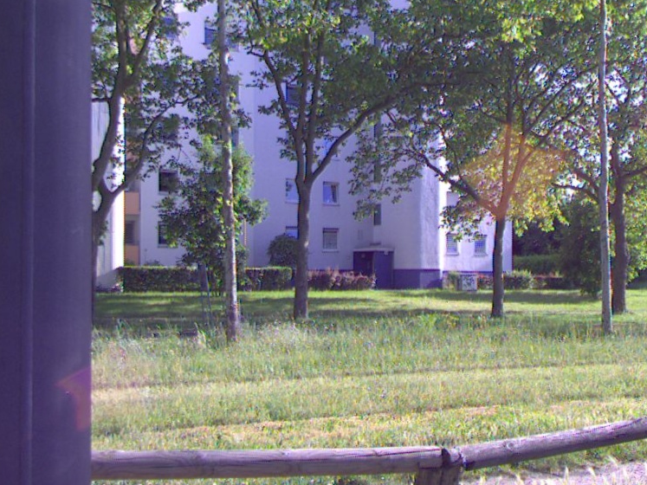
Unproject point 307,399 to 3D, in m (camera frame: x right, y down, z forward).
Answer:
(-0.15, 1.52, 8.52)

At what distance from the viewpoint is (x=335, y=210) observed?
175 feet

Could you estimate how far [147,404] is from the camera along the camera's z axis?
812 cm

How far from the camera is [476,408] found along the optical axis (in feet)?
27.2

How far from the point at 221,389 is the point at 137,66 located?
15.9 metres

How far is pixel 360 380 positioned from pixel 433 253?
42.9m

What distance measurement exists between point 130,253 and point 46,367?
36.0m

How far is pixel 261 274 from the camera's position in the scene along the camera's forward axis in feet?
147

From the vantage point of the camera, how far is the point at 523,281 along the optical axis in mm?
55189

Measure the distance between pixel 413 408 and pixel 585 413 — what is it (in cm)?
193

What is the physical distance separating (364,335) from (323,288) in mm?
26019

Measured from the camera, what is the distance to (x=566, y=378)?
10.2 meters

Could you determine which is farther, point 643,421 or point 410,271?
point 410,271

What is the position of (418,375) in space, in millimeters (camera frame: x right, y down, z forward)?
(1120, 1501, 9933)

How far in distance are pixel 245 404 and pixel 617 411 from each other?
3625mm

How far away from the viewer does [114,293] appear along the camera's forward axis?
33.2m

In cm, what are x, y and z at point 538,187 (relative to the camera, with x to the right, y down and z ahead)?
(1083, -265, 4266)

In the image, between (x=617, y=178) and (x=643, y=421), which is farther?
(x=617, y=178)

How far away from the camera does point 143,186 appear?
153 feet

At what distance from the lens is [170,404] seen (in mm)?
8201

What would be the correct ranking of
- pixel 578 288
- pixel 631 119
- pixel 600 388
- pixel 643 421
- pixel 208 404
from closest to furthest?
pixel 643 421 < pixel 208 404 < pixel 600 388 < pixel 631 119 < pixel 578 288

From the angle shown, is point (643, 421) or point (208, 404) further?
point (208, 404)

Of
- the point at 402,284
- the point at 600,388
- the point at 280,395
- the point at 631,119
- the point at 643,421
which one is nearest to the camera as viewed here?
the point at 643,421
